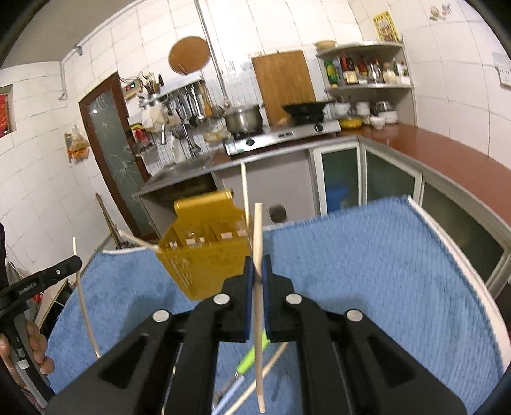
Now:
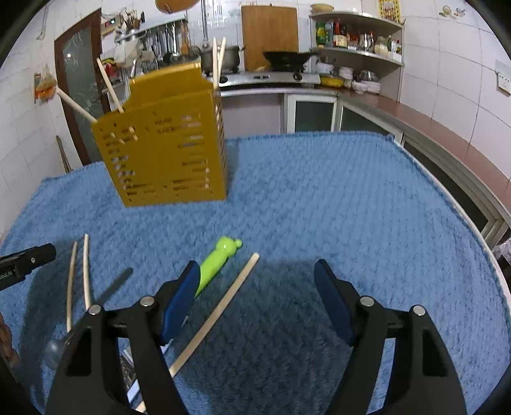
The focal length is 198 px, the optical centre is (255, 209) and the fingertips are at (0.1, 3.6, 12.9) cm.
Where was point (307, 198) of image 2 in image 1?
[325, 291]
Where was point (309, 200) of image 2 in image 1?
[326, 294]
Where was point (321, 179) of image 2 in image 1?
[338, 269]
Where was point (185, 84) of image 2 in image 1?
[221, 211]
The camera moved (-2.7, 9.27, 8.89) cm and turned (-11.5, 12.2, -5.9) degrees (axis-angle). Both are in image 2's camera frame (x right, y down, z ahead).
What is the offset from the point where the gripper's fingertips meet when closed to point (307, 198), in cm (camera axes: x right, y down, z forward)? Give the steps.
Same point in image 1: (325, 291)
Lens distortion: too large to triangulate
Estimated depth ≈ 23.7 cm
Right of the camera = (x − centre x) × depth / focal length = (307 − 255) × 23.7 / 198 = 6.2 cm
Down from the camera = (y − centre y) × depth / focal length = (198 − 209) × 23.7 / 198 = -1.3 cm
Offset = (right, down, depth) − fingertips = (6.2, -1.3, 23.7) − (0.1, 3.6, 12.9) = (6.1, -4.9, 10.8) cm
Would the fingertips close on that exact spot? no
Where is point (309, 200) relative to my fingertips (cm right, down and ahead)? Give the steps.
Same point in image 1: (326, 294)
Lens distortion: too large to triangulate
Estimated depth ≈ 23.2 cm
Right of the camera = (x − centre x) × depth / focal length = (309 − 255) × 23.2 / 198 = 6.3 cm
Down from the camera = (y − centre y) × depth / focal length = (200 − 209) × 23.2 / 198 = -1.1 cm
Offset = (right, down, depth) − fingertips = (6.3, -1.1, 23.2) − (0.1, 3.6, 12.9) = (6.2, -4.7, 10.3) cm
Would the fingertips close on that exact spot? no
